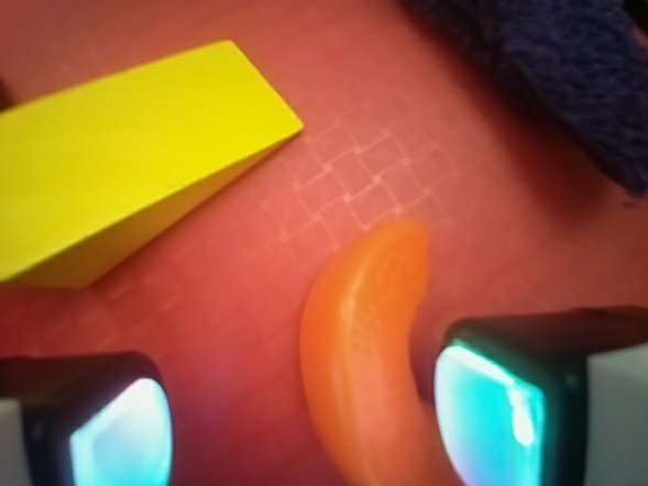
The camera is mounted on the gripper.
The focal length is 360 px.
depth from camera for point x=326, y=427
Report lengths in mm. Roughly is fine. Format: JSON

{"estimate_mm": 64}

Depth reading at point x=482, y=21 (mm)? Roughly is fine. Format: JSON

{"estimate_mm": 76}

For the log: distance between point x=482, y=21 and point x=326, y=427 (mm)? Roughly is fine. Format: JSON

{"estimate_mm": 88}

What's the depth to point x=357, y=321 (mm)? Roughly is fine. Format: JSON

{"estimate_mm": 65}

